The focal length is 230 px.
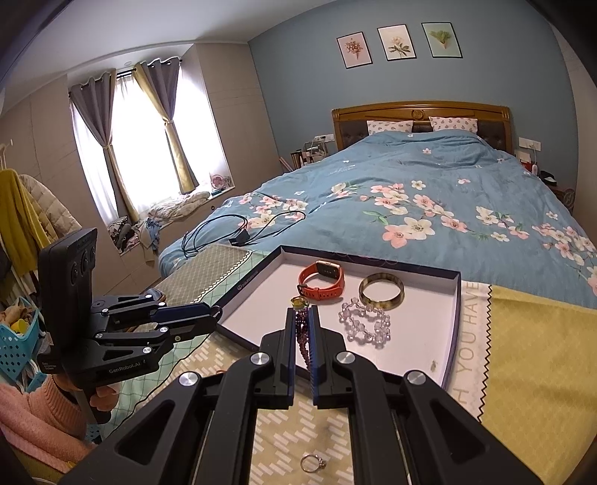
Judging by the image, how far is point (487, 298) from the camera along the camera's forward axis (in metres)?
0.22

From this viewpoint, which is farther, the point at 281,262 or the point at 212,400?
the point at 281,262

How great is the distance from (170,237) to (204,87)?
1.67 m

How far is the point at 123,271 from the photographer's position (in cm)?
159.7

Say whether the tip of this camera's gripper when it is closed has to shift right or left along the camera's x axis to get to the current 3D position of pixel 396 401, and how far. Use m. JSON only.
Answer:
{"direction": "right", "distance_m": 0.031}

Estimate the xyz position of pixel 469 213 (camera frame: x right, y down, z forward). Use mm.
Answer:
(551, -144, 586)

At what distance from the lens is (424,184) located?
30.35 inches

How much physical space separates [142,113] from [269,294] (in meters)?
2.65

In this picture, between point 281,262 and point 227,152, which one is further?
point 227,152

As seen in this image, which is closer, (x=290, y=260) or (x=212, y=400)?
(x=212, y=400)

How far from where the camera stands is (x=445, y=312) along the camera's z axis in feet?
0.77

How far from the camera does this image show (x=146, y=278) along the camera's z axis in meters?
1.79

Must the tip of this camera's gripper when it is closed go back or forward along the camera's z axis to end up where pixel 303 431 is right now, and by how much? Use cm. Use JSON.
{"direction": "forward", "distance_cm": 3.8}

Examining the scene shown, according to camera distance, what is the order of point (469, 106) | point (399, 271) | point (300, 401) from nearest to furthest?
1. point (300, 401)
2. point (399, 271)
3. point (469, 106)

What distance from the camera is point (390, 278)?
30.5cm

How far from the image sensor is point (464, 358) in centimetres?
17.8

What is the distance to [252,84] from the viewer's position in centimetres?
222.8

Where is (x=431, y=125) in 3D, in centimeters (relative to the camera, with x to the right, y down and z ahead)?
(112.8, -114.1, 148.5)

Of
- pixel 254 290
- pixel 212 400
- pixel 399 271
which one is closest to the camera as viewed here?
pixel 212 400

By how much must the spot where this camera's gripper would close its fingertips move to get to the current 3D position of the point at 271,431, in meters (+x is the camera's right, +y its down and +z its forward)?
(-0.028, 0.128, 0.043)

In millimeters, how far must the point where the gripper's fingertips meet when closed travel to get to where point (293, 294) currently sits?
205

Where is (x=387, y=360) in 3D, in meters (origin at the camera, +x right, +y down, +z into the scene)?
(0.091, 0.106, 0.210)

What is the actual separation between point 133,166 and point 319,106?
6.933 ft

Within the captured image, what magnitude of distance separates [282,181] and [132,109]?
2.04 meters

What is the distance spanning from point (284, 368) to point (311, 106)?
276.3 centimetres

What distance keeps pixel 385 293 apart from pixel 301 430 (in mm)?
201

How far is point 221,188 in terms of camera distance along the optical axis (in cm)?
246.3
